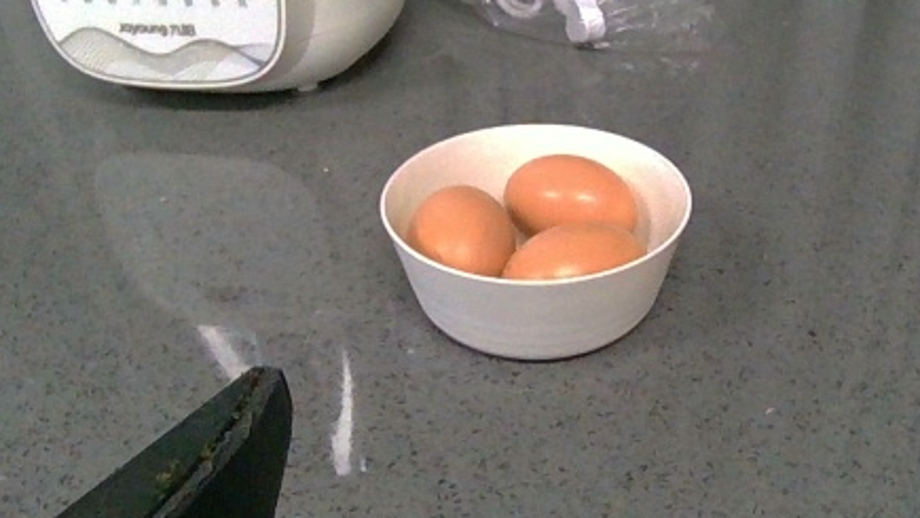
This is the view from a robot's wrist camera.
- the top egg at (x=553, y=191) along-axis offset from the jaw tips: 228 millimeters
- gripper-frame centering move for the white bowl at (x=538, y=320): 12 millimeters to the left, then 112 millimeters down
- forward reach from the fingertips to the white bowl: 158 millimeters
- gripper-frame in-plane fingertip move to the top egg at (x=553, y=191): 7 millimeters to the left, then 101 millimeters down
